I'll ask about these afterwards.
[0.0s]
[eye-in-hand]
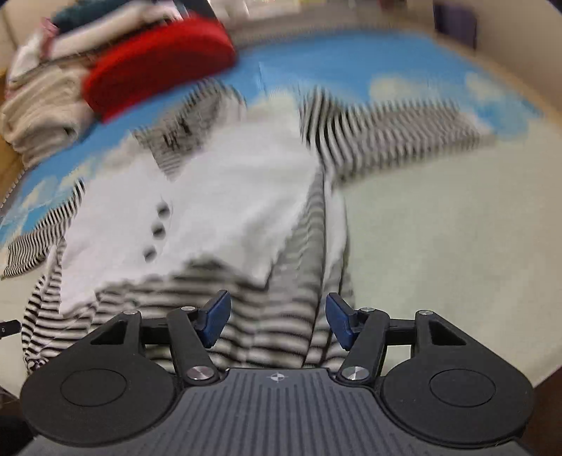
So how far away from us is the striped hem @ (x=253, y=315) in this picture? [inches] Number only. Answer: 9.3
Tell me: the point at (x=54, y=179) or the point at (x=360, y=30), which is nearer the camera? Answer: point at (x=54, y=179)
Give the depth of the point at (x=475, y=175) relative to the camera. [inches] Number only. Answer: 11.2
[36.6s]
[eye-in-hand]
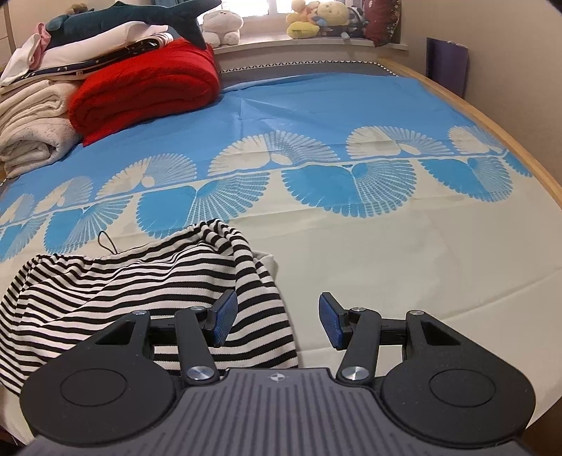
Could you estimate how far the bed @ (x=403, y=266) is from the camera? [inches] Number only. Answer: 13.1
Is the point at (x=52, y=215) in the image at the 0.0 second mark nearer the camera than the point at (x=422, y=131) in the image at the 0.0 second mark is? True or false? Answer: false
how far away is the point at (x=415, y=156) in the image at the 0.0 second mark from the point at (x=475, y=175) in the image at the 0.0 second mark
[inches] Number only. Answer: 3.7
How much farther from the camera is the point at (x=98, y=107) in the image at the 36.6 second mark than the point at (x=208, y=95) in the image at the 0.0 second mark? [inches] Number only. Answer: 7.8
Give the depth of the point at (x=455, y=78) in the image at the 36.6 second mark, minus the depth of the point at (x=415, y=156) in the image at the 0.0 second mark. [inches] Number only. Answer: 21.2
